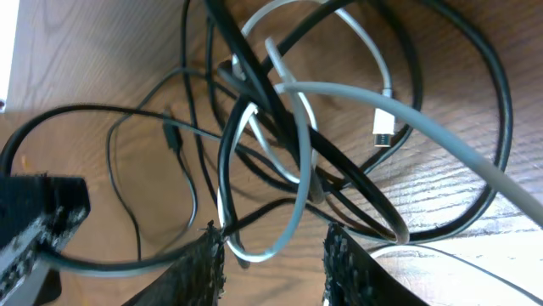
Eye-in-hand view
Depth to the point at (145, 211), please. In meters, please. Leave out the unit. 0.375
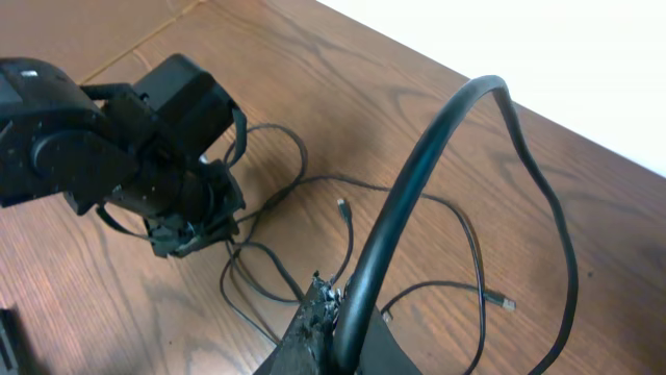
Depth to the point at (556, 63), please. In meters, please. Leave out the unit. 0.426
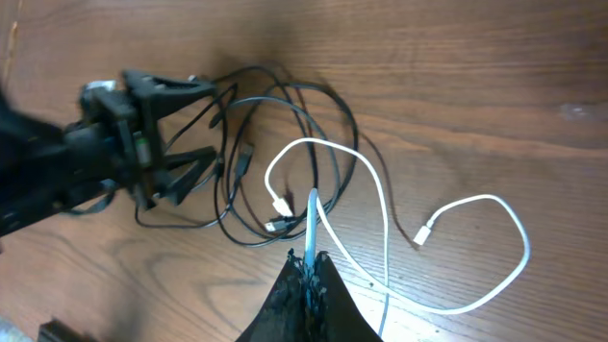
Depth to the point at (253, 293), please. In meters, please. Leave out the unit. 0.387
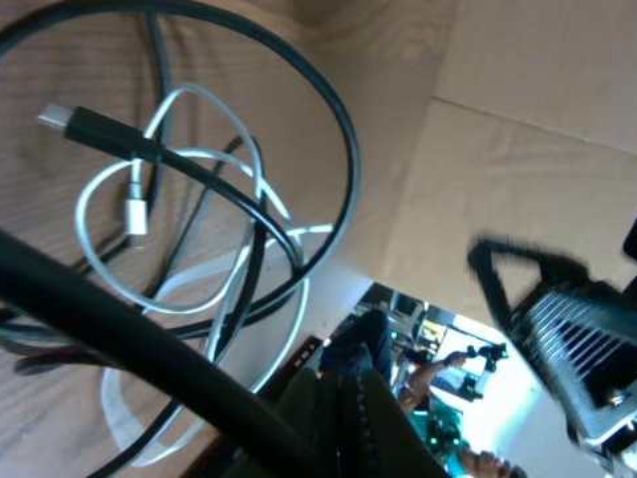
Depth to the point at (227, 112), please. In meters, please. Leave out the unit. 0.247
